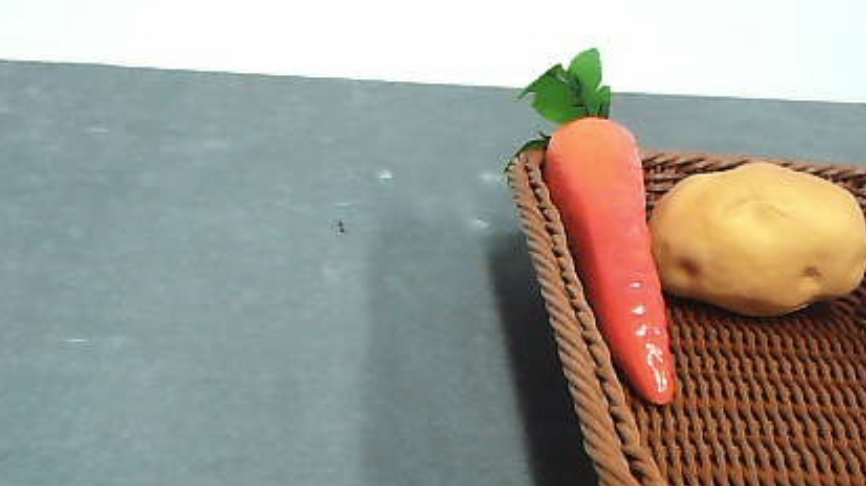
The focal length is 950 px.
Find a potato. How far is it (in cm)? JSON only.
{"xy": [760, 235], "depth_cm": 38.3}
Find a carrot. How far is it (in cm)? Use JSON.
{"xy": [596, 177], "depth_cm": 39.5}
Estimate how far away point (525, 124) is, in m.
0.666
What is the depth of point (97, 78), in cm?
69.4
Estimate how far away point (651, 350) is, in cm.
35.7
